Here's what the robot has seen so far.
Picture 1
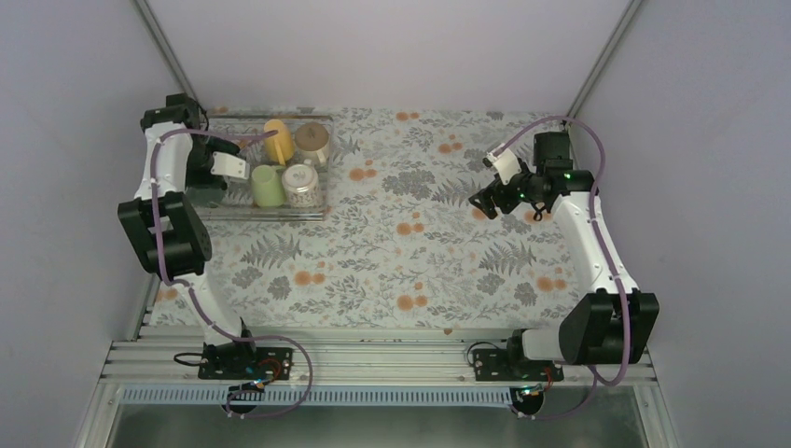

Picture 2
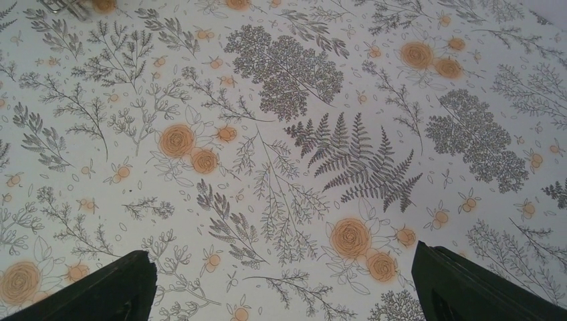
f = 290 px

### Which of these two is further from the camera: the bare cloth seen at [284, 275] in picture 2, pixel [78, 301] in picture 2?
The bare cloth seen at [284, 275] in picture 2.

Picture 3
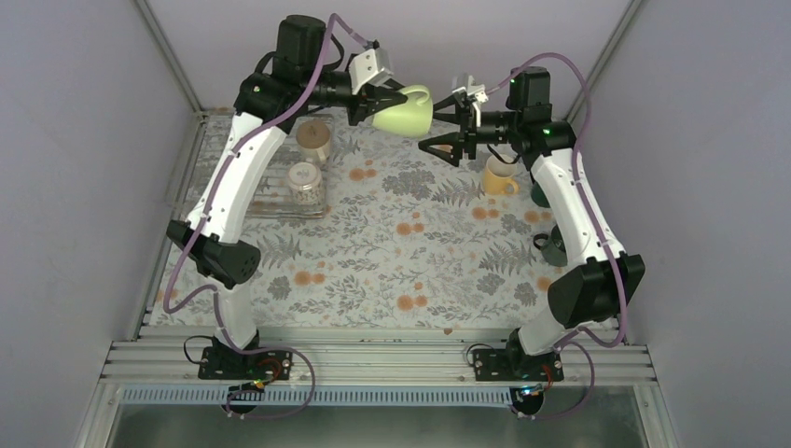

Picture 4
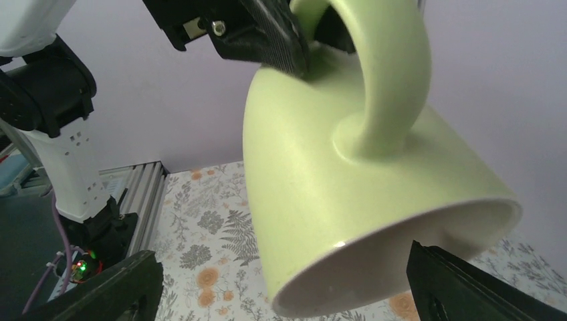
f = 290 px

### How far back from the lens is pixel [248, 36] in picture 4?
~121 millimetres.

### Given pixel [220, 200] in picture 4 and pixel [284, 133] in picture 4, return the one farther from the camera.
Pixel [220, 200] in picture 4.

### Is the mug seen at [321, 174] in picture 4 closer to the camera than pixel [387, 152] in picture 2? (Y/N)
Y.

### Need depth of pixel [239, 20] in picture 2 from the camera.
~365 millimetres.

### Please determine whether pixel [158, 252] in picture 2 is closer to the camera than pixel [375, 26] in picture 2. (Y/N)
Y.

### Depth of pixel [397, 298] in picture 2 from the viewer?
~277 millimetres.

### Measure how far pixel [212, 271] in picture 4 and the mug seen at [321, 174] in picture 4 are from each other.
~523 millimetres.

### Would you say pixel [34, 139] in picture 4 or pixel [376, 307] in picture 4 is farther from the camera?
Pixel [376, 307] in picture 4.

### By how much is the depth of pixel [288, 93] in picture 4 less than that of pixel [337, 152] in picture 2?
219 millimetres.

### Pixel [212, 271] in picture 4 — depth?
~537 millimetres.

